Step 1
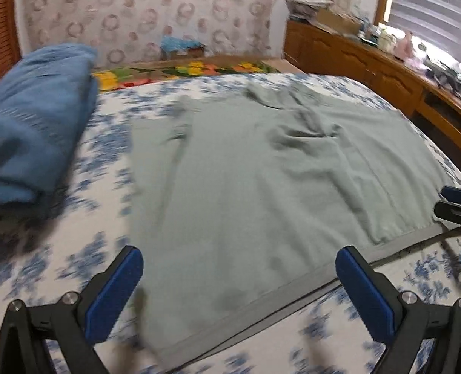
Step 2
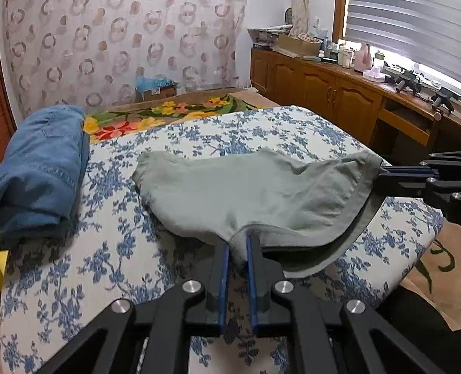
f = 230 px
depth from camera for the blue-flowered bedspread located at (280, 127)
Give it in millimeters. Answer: 486 millimetres
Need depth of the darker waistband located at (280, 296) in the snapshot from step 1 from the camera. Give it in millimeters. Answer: 136 millimetres
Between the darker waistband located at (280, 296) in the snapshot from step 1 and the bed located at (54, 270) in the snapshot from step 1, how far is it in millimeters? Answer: 172 millimetres
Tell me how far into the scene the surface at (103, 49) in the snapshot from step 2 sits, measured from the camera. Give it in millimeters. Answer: 1511 millimetres
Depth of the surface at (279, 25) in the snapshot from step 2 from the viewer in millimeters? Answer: 2031 millimetres
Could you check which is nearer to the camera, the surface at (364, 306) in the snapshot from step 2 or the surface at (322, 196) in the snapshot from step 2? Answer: the surface at (364, 306) in the snapshot from step 2
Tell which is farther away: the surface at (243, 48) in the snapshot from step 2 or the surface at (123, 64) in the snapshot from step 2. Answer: the surface at (243, 48) in the snapshot from step 2
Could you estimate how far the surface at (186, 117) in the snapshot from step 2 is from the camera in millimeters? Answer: 1198 millimetres
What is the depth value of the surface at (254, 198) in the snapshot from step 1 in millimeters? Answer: 197 millimetres
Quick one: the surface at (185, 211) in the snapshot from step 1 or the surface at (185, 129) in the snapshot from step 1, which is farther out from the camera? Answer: the surface at (185, 129) in the snapshot from step 1
